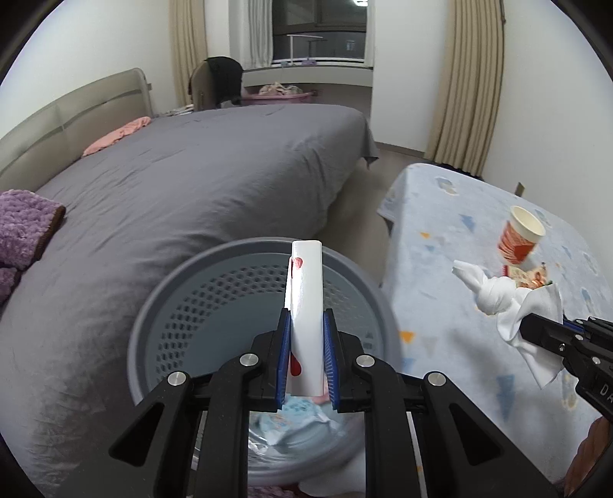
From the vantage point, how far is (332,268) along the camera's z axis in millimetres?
266

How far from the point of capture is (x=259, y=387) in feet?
0.227

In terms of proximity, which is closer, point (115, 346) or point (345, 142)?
point (115, 346)

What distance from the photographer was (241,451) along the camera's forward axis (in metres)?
0.042

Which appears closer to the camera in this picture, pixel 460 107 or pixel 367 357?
pixel 367 357

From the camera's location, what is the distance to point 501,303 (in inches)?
4.74

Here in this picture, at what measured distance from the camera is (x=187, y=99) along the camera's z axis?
6.716 ft

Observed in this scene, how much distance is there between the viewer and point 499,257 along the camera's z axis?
283 millimetres

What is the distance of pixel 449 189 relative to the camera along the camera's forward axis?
0.436 meters

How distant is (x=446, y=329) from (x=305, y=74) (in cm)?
244.5

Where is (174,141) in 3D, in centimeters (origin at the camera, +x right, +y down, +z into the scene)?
(-49.2, -42.8, 69.4)

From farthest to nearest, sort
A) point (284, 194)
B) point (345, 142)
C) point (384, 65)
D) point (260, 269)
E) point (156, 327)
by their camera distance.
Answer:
point (384, 65), point (345, 142), point (284, 194), point (260, 269), point (156, 327)

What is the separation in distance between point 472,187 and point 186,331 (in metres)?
0.661

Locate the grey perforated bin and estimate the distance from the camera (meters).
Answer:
[183,318], 0.263 meters

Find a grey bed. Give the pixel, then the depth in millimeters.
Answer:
(191, 183), 395 millimeters

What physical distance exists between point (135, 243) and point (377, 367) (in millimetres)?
346

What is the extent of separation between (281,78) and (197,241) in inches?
94.08

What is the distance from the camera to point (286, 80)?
6.190 ft

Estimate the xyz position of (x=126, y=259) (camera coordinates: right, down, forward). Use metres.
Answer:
(-0.248, 0.004, 0.254)
